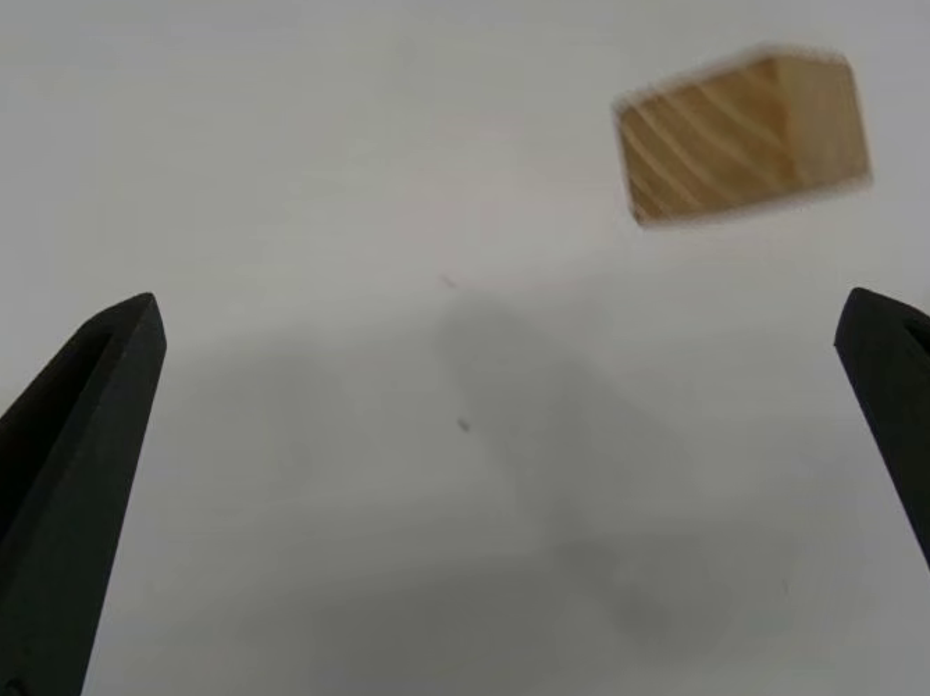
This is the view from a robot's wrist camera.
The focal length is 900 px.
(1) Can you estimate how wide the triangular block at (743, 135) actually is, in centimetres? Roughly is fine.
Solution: 3 centimetres
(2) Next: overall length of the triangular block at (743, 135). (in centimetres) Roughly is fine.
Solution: 5 centimetres
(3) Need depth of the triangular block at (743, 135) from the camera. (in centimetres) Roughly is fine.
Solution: 16 centimetres
